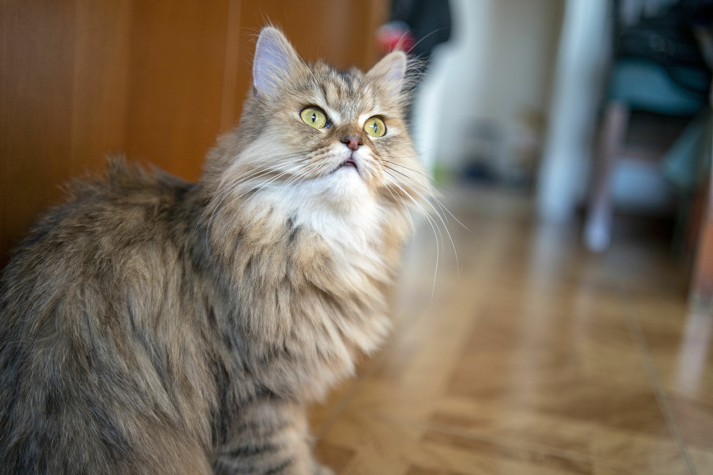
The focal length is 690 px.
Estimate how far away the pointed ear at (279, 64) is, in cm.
53.3
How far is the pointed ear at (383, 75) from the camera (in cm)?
55.6
